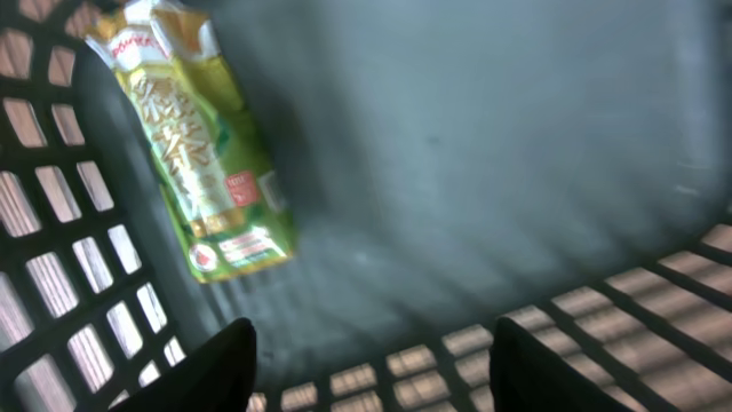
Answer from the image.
**Question:** My fingers vs the white barcode: how far apart, left to right? Use a full sentence.
**Answer:** With respect to the gripper tips, the lateral displacement of the white barcode is 0.049 m left.

**Question:** How far must the end effector move forward until its tips are level with the white barcode? Use a full sentence.
**Answer:** Moving straight along its axis, the tool tip reaches the level of the white barcode after 0.103 m.

